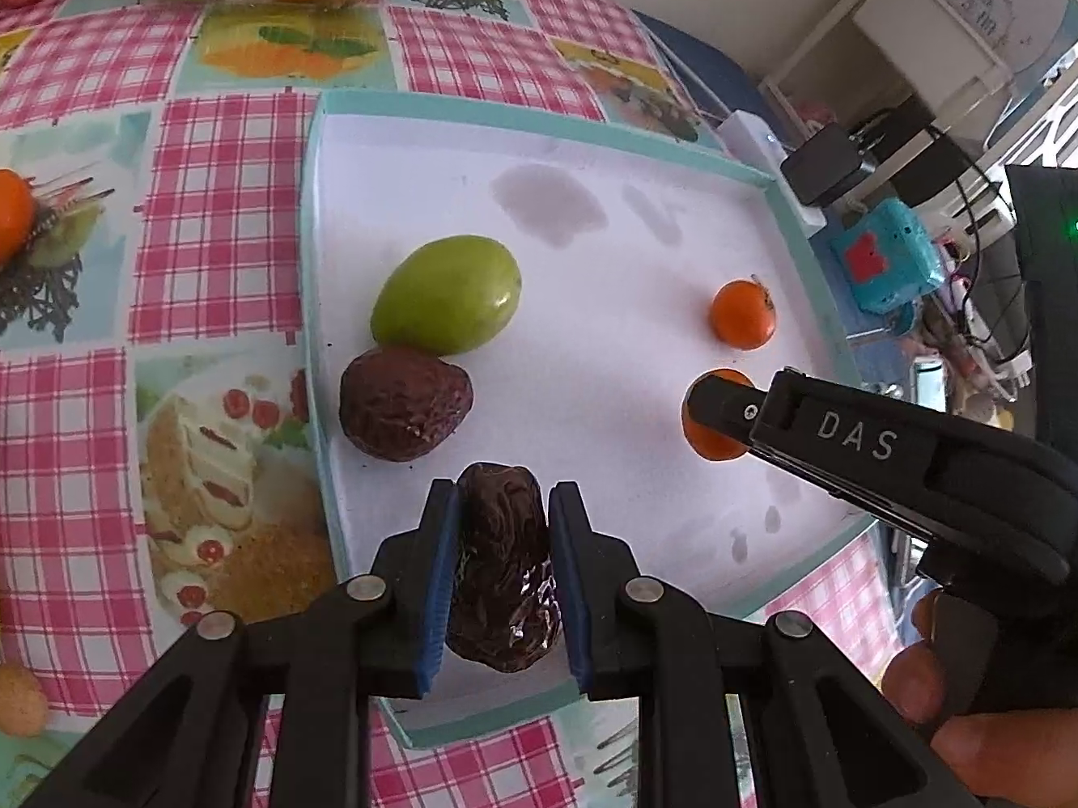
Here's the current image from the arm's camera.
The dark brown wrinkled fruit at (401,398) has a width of 0.04 m.
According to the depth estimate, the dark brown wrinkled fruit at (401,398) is 0.14 m from the camera.
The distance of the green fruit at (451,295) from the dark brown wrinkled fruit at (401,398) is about 0.04 m.
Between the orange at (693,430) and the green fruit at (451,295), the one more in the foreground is the green fruit.
